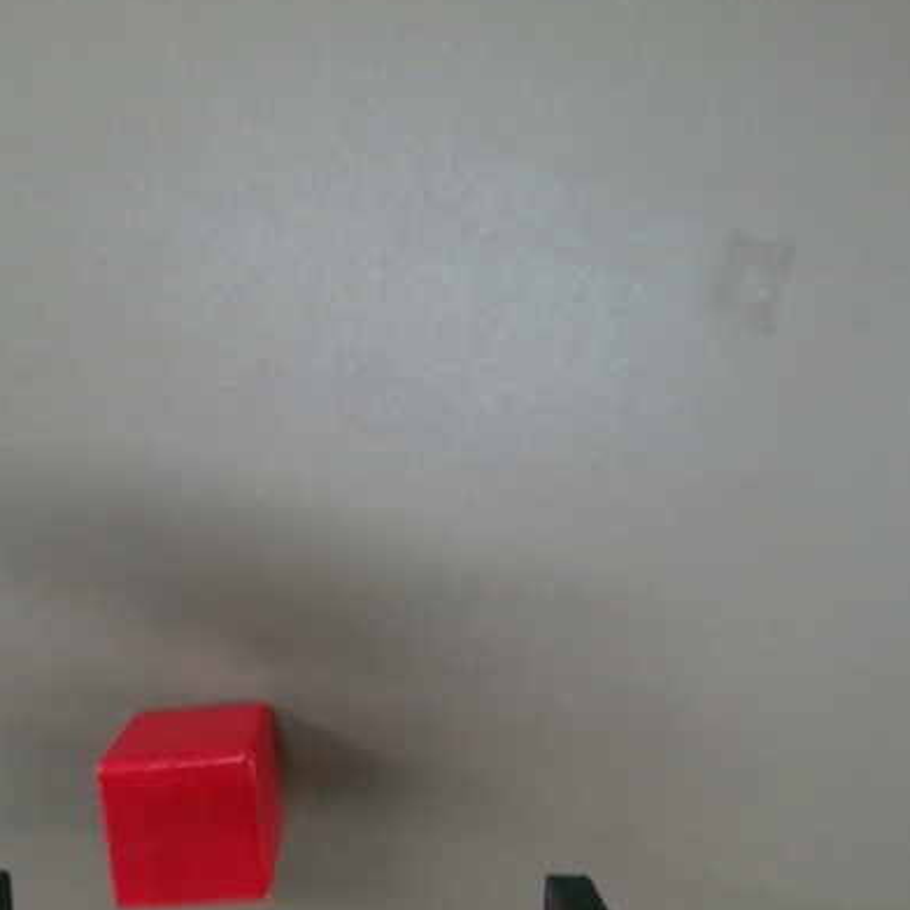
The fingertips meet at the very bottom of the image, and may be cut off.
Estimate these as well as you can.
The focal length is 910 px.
The red block sits 27.3 cm from the camera.
Relative to the end effector, the red block falls on the left.
